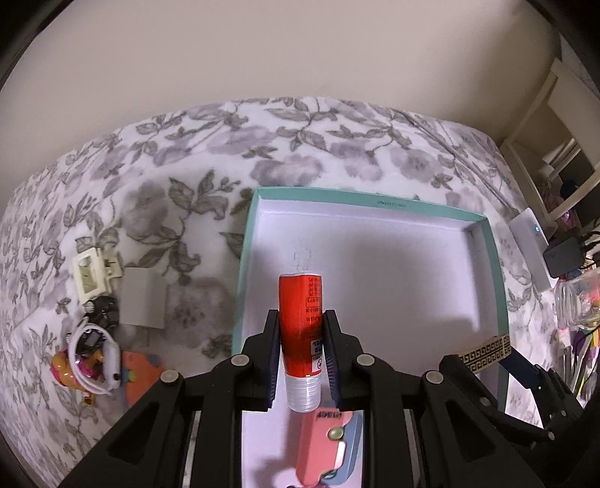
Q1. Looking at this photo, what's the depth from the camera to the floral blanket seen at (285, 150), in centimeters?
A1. 22.9 centimeters.

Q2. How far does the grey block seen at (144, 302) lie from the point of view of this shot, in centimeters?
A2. 13.3 centimeters.

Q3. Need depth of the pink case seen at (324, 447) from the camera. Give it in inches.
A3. 4.5 inches.

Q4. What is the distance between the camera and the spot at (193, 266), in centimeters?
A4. 18.1 centimeters.

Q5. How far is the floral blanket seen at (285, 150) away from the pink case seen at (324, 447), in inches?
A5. 10.6 inches.

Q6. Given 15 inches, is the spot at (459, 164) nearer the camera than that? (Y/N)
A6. Y.

